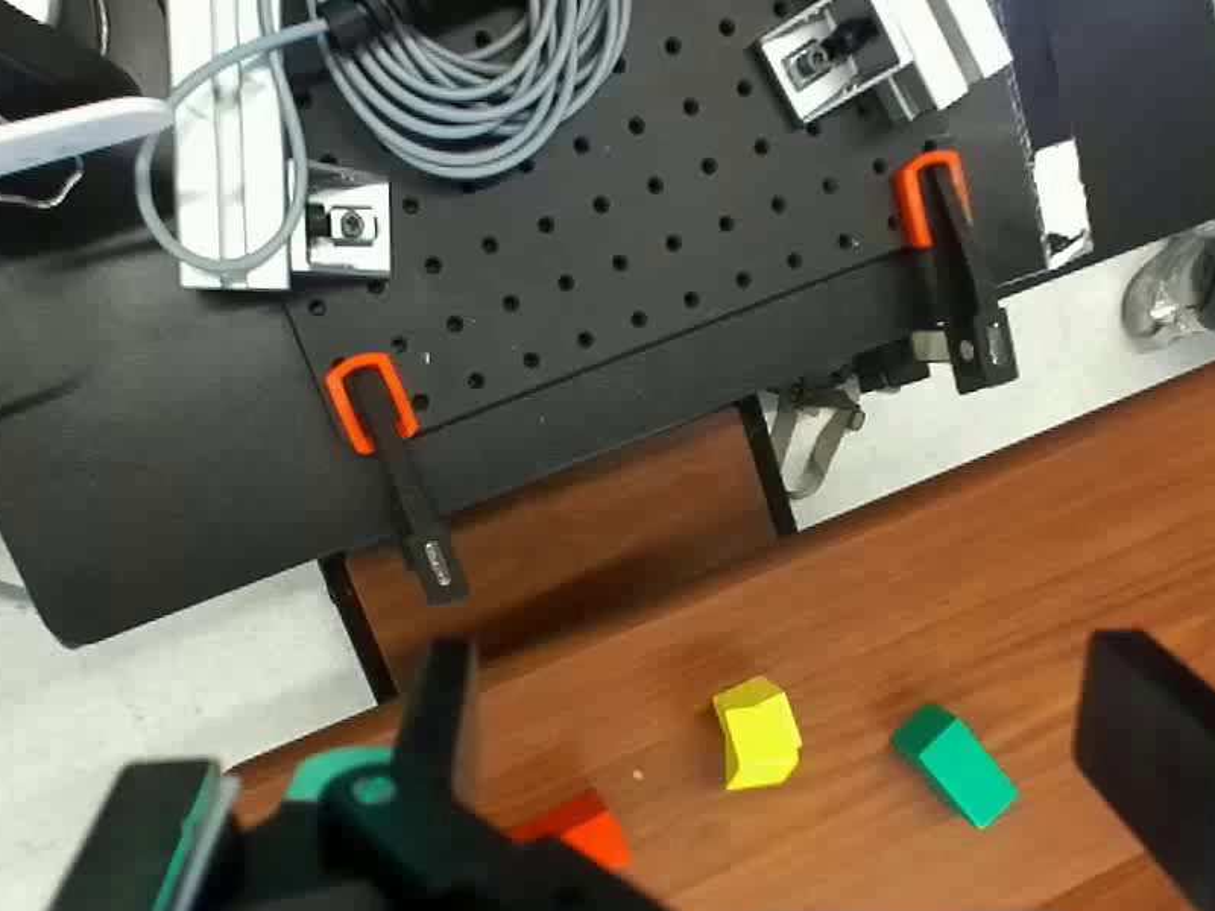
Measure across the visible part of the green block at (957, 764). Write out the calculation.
Real size: about 6.5 cm
Edges: (911, 718), (1002, 809)
Size in the image = sqrt((1002 - 911)^2 + (809 - 718)^2) = 129 px
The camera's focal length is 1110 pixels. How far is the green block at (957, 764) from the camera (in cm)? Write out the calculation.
Depth = focal length * real size / size in the image = 1110 * 6.5 / 129 = 55.9 cm
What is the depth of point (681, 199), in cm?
50.4
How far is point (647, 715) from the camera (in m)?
0.550
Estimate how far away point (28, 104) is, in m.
0.325
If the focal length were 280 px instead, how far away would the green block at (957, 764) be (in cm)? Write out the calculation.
Depth = focal length * real size / size in the image = 280 * 6.5 / 129 = 14.1 cm
